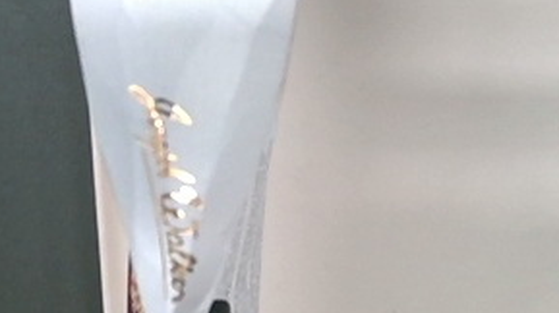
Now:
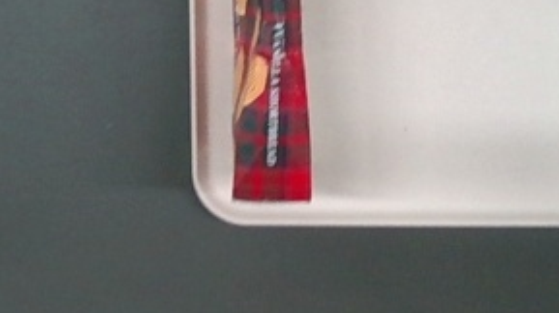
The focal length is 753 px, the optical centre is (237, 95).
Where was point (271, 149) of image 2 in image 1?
out of view
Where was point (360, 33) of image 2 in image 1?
[330, 189]
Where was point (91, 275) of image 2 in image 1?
out of view
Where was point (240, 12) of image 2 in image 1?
hidden
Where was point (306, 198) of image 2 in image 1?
out of view
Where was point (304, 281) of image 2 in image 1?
out of view
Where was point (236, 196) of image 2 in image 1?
out of view
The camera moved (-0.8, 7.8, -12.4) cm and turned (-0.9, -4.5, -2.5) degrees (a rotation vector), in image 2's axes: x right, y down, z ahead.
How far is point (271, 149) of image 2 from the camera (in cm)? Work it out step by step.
Match in image 1: out of view, so can't triangulate
Depth by eye ≈ 37.1 cm
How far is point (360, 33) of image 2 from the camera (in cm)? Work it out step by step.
Match in image 1: (330, 189)
Lens distortion: small
Corrected for the turn = (330, 189) rotated by (0.9, 4.5, 2.5) degrees = (386, 183)
Disparity in y = 183 − 33 = 150 px
Pixels from centre = 183 − 95 = 88 px
Depth = (focal length × move down − pixels from centre × move ahead) ÷ disparity = (753 × 7.8 − 88 × (-12.4)) ÷ 150 = (5873.4 − (-1091.2)) ÷ 150 = 6964.6 ÷ 150 = 46.4 cm
